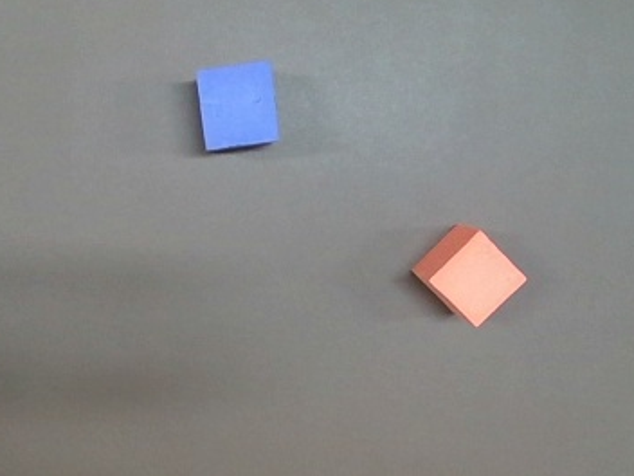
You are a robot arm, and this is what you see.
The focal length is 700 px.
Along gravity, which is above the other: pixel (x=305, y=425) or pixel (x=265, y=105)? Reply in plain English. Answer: The one that's higher is pixel (x=265, y=105).
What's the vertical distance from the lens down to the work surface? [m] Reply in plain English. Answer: The lens's height over the work surface is 0.631m.
